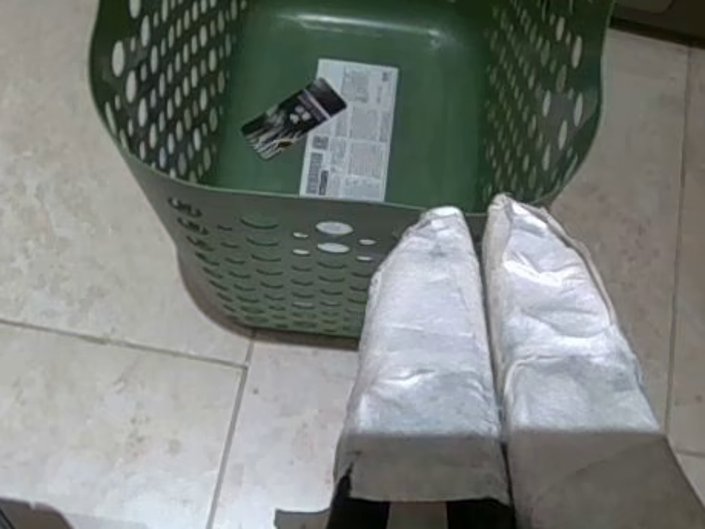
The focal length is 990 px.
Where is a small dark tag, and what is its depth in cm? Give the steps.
Location: (292, 116)
Endpoints: (250, 145), (337, 91)
Span in pixels = √((337 − 250)² + (145 − 91)²) = 102 px
Real span ≈ 9.4 cm
Depth = focal length × real span ÷ span in pixels = 990 × 9.4 ÷ 102 = 91.2 cm
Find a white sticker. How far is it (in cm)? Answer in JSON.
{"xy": [350, 128], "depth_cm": 88.0}
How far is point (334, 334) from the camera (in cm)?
77.3
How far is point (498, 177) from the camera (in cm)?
76.4
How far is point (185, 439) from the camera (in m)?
0.764
